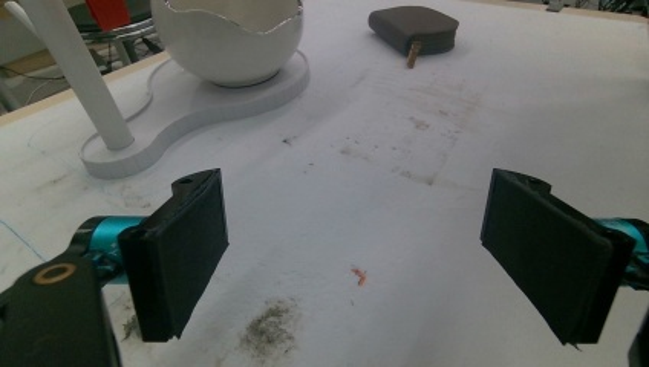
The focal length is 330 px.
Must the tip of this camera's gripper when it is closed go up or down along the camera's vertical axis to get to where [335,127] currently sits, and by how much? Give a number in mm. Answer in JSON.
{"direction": "up", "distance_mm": 57}

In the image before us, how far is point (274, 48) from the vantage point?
0.291 metres

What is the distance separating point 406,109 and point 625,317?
0.707ft

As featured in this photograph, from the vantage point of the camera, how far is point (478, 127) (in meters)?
0.286

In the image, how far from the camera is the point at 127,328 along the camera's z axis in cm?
16.2

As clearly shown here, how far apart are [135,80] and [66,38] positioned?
0.572ft

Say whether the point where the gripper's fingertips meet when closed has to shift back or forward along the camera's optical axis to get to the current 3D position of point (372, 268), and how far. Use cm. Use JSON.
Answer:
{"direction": "forward", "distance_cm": 7.0}

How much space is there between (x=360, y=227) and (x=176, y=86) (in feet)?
0.818

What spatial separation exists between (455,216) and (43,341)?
0.671ft

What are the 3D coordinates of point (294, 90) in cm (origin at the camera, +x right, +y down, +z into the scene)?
(-3.0, -9.3, 33.3)

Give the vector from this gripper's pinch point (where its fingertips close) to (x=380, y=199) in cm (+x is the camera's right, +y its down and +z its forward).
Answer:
(2.8, 0.3, 11.1)

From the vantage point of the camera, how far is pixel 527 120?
29.4cm

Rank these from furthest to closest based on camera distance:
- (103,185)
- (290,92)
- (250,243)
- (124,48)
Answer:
1. (124,48)
2. (290,92)
3. (103,185)
4. (250,243)

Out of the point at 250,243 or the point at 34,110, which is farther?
the point at 34,110

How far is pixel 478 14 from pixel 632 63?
0.229 meters

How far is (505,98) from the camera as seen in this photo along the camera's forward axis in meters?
0.323

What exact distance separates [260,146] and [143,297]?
213mm

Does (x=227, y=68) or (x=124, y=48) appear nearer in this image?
(x=227, y=68)

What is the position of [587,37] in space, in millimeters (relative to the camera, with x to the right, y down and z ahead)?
(352, -196, 442)

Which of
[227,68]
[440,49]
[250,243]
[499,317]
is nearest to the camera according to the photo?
[499,317]

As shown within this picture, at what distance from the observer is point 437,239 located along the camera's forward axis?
0.198 meters

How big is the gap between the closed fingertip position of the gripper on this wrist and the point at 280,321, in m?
0.083

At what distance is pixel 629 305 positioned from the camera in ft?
0.540

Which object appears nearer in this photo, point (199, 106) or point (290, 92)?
point (199, 106)

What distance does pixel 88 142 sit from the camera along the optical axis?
264mm

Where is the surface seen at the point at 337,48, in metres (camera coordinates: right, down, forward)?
(0.017, -0.178, 0.435)

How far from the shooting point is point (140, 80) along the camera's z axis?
0.369 metres
